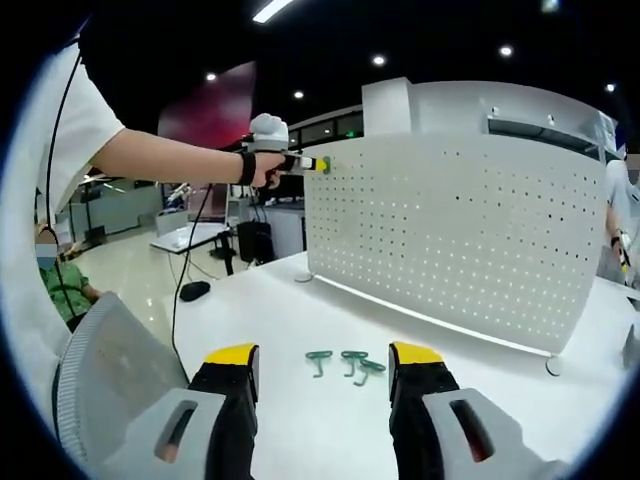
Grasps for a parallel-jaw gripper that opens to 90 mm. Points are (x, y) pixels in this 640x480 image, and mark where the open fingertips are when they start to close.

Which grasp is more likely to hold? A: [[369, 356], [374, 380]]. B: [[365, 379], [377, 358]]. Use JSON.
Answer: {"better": "B", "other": "blocked"}

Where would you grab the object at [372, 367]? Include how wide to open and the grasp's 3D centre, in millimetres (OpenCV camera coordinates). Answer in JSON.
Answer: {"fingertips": [[354, 364], [389, 371]], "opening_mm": 57, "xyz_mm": [75, 188, 284]}

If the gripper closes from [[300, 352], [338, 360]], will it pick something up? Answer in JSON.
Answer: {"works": false, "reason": "slips"}

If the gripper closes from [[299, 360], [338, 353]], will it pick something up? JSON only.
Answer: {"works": true}

